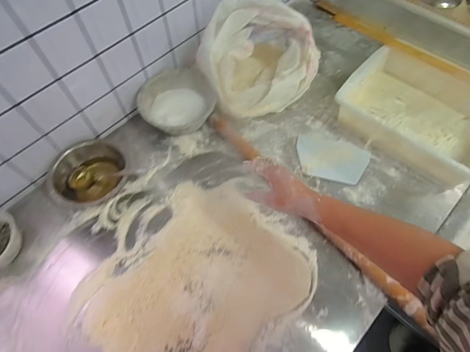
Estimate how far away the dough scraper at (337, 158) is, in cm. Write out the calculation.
Edge pixels: (295, 146), (368, 164)
Physical span ≈ 19.7 cm
Span in pixels = sqrt((368 - 295)^2 + (164 - 146)^2) = 75 px
Focal length ≈ 290 px
Depth = focal length * physical span / span in pixels = 290 * 19.7 / 75 = 76.2 cm
